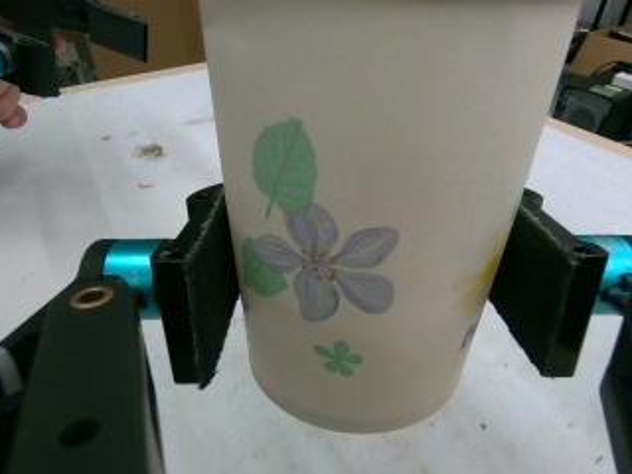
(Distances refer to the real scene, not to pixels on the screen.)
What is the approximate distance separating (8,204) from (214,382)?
217 mm

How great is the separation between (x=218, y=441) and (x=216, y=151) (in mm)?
249

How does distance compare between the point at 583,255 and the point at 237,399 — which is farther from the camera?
the point at 237,399

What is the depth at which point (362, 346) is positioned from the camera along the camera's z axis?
0.08 m

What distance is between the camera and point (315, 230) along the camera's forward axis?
0.07 m

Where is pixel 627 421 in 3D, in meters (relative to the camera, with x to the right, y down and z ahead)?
(0.048, 0.029, 0.065)

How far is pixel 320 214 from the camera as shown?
0.07m

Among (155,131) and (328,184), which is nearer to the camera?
(328,184)

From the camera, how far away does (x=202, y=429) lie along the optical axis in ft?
0.58

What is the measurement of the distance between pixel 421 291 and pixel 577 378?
0.552 feet

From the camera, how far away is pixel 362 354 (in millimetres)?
82

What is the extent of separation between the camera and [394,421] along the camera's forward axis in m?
0.10

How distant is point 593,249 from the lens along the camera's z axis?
0.07 meters

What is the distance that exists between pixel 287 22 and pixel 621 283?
0.227 ft

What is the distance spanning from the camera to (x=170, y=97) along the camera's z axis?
453mm

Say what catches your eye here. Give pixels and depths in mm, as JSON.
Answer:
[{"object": "white foam mat", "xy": [66, 208], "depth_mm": 296}]

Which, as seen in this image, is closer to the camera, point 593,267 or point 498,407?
point 593,267

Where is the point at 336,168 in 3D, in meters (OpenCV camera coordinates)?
(0.003, -0.010, 0.062)
